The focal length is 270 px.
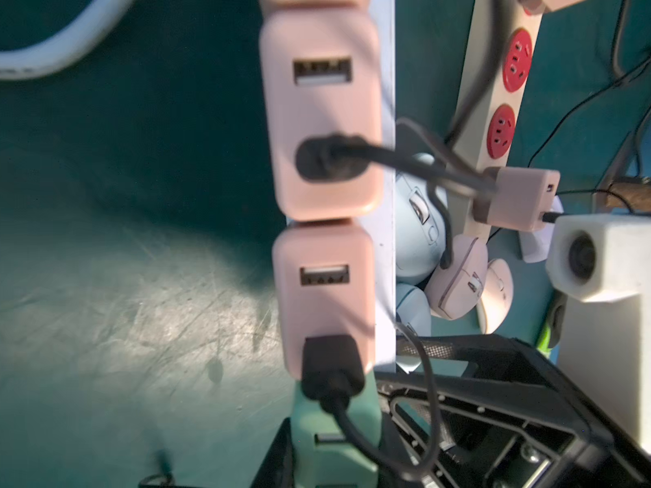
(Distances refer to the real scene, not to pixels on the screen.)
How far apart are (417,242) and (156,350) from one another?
6.72 inches

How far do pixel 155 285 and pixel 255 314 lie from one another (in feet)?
0.19

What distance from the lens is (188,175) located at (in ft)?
0.45

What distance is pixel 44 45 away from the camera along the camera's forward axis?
0.330 ft

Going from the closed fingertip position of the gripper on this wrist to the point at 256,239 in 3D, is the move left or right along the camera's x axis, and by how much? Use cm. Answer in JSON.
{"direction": "left", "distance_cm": 4.4}

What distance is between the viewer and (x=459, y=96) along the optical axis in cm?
22.3

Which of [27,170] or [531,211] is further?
[531,211]

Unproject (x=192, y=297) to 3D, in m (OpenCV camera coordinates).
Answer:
(-0.073, 0.028, 0.151)

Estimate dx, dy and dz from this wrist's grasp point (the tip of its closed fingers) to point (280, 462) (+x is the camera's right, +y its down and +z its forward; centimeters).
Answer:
(-1.4, -0.8, -2.8)

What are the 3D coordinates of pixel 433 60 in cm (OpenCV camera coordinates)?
(7.7, -12.1, 20.1)

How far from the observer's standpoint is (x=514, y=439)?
11.4cm

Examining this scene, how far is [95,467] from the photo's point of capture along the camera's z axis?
5.70 inches

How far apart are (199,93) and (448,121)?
0.18m

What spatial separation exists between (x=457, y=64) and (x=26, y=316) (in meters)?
0.29

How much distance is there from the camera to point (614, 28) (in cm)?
33.8

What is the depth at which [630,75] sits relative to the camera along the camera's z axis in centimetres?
40.0

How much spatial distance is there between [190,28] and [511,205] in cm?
21.5

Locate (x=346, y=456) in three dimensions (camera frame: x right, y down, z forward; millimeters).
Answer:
(5, 50, 65)

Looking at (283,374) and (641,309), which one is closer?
(641,309)

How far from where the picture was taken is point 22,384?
12.1 cm

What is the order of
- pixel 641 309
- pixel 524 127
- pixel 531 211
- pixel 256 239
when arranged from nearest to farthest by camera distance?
1. pixel 641 309
2. pixel 256 239
3. pixel 531 211
4. pixel 524 127

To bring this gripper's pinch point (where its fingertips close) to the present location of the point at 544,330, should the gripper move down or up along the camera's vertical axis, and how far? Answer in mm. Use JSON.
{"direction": "down", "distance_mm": 102}

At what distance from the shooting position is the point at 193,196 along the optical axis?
0.14 m

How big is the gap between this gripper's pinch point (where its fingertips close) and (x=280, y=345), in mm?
106

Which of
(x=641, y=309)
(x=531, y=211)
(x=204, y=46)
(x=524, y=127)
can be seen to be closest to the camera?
(x=641, y=309)

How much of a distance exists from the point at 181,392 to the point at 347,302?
0.486 ft
